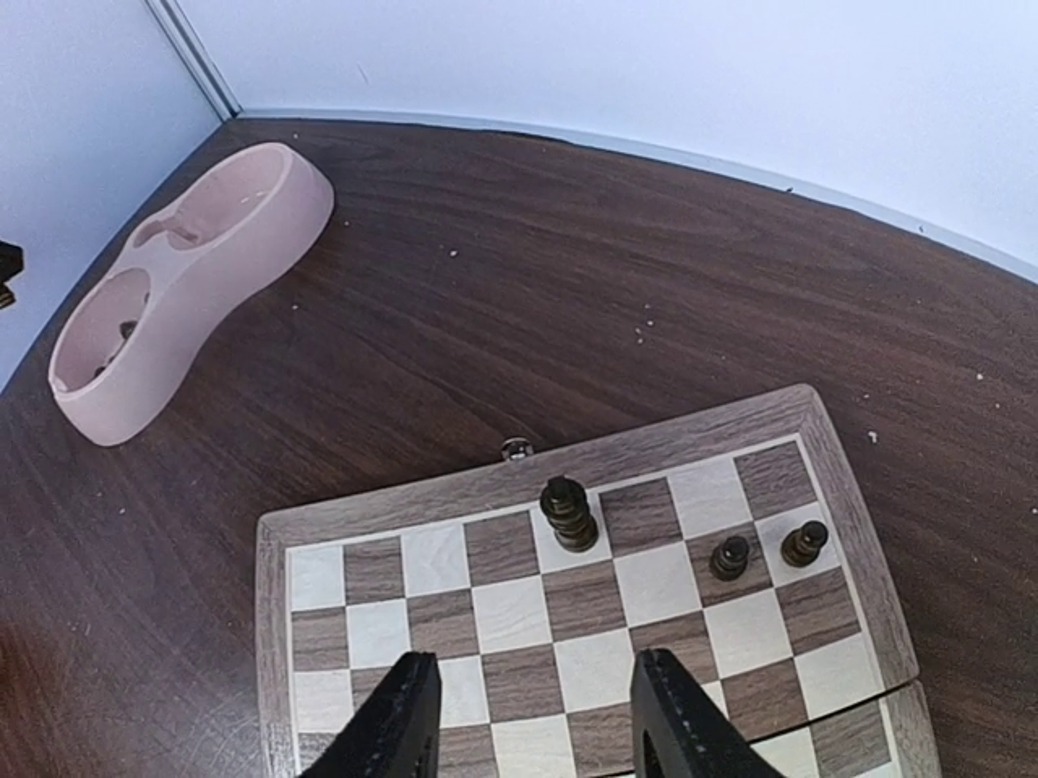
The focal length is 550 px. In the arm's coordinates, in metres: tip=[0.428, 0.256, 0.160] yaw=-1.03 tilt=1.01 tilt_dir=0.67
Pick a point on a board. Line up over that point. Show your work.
Board: at (406, 511)
Going straight down, the gripper lands at: (600, 689)
Offset right in the image: about -0.086 m
Offset up in the image: about 0.082 m
Image right, in the arm's axes = (cos(yaw), sin(yaw)) = (cos(-1.03), sin(-1.03)) = (0.515, -0.857)
Image up, in the arm's axes = (-sin(yaw), cos(yaw)) = (0.857, 0.515)
Move = offset right * image right + offset up * image up = -0.086 * (0.515, -0.857) + 0.082 * (0.857, 0.515) = (0.026, 0.116) m
New position = tip + move = (0.428, 0.256) + (0.026, 0.116) = (0.454, 0.372) m
Length of the move = sqrt(0.026^2 + 0.116^2) = 0.119 m
Already lined up (within 0.02 m)? 0.119 >= 0.02, so no
